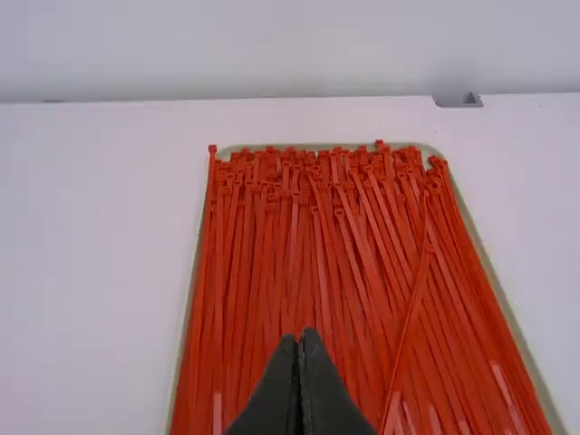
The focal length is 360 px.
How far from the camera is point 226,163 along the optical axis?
15.24 inches

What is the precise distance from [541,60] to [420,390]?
497 mm

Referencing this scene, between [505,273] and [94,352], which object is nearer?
[94,352]

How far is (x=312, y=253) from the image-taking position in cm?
31.4

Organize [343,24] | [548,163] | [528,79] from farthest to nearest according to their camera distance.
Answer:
1. [528,79]
2. [343,24]
3. [548,163]

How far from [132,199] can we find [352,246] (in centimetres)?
22.8

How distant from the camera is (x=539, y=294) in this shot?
30.4 cm

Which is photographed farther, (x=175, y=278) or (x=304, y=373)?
(x=175, y=278)

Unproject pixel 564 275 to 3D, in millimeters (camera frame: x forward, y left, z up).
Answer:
(316, -241, -50)

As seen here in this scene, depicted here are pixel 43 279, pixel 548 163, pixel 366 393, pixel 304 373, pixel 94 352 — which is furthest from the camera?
pixel 548 163

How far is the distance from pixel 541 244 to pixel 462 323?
0.442 feet

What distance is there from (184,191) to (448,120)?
1.133 ft

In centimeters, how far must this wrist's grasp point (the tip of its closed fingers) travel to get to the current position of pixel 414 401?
18.9

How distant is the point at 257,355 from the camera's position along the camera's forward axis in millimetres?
259

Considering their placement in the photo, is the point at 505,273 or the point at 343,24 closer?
the point at 505,273

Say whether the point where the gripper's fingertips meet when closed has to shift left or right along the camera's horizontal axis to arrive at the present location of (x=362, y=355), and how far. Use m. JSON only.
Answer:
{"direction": "right", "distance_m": 0.047}

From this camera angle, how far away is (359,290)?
0.954 ft

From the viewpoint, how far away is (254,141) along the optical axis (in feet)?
1.408

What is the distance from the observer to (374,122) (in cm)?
45.9

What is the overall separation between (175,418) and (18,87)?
50.3cm

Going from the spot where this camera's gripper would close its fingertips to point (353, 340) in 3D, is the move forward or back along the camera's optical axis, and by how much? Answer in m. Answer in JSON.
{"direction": "forward", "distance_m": 0.173}

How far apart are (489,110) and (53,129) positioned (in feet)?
1.878

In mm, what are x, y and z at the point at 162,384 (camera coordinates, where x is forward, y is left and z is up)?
(252, 97, -117)

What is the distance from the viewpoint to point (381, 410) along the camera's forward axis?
236mm

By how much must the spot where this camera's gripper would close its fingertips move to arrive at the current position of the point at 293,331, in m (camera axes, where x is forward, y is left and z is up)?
(0.176, 0.004, -0.050)

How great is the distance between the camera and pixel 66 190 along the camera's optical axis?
37.1 cm

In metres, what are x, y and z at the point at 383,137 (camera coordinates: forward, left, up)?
(0.441, -0.107, 0.104)
